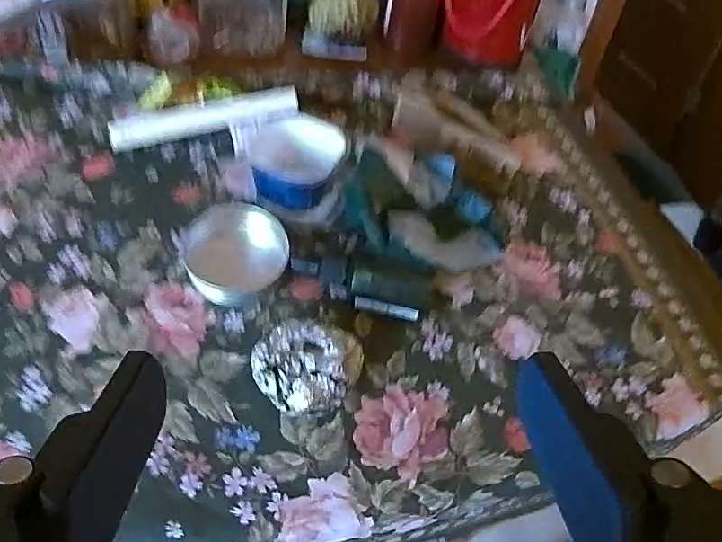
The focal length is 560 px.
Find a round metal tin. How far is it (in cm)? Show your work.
Location: (236, 253)
Edge pixels: (191, 281), (278, 220)
Size in the image = √((278 - 191)² + (281 - 220)²) = 106 px
Actual size ≈ 7.3 cm
Distance = focal length × actual size / size in the image = 560 × 7.3 / 106 = 38.6 cm
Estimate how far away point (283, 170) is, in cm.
39.4
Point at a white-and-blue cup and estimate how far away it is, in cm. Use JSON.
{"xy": [299, 168], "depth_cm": 39.5}
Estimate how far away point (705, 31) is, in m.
1.417
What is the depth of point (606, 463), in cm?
7.8
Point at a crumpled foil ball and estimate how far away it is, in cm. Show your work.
Location: (299, 363)
Edge pixels: (250, 367), (360, 367)
Size in the image = 360 - 250 = 110 px
Actual size ≈ 6.1 cm
Distance = focal length × actual size / size in the image = 560 × 6.1 / 110 = 31.1 cm
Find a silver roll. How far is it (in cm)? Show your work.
Location: (205, 119)
Edge pixels: (109, 137), (297, 97)
Size in the image = √((297 - 109)² + (137 - 97)²) = 192 px
Actual size ≈ 15.5 cm
Distance = focal length × actual size / size in the image = 560 × 15.5 / 192 = 45.2 cm
